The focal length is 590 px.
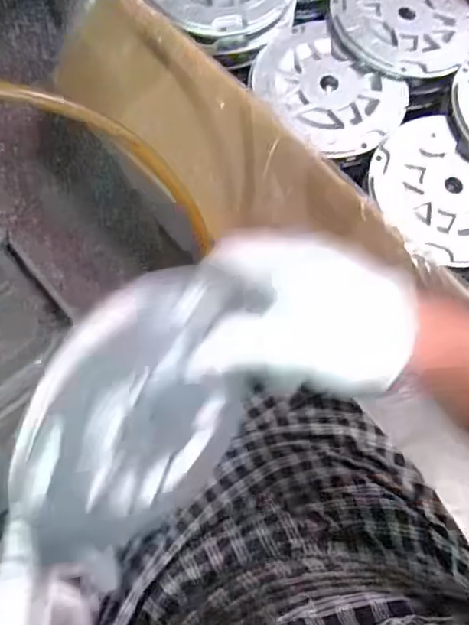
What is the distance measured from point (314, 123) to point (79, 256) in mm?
315

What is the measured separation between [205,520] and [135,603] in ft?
0.332

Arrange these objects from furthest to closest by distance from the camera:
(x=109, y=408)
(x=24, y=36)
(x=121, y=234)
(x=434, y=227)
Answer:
(x=24, y=36) → (x=121, y=234) → (x=434, y=227) → (x=109, y=408)

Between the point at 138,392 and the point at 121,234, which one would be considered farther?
the point at 121,234

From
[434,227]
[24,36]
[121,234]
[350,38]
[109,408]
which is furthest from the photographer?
[24,36]

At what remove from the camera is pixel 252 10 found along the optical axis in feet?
1.690

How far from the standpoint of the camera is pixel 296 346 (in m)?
0.297

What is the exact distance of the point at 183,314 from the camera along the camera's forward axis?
0.913 feet

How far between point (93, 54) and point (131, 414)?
389mm

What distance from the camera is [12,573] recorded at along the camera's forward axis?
32.1 cm

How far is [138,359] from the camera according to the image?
0.892ft

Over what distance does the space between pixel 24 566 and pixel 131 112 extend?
389 millimetres

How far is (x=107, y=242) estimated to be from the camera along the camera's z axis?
68.3cm

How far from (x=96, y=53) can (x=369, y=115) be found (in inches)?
9.74

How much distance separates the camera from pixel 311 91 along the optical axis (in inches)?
20.78

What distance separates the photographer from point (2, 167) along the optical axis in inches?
27.91

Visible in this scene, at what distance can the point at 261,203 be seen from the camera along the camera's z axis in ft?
1.673

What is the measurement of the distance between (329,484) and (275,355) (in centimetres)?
28.3

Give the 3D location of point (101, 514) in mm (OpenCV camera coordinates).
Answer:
(-65, 99, 287)

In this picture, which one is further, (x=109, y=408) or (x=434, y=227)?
(x=434, y=227)

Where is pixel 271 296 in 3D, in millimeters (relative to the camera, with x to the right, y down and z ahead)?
(18, -8, 296)

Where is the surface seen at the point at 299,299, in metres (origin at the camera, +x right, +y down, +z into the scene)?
(0.033, -0.006, 0.298)

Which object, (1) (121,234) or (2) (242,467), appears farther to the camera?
(1) (121,234)
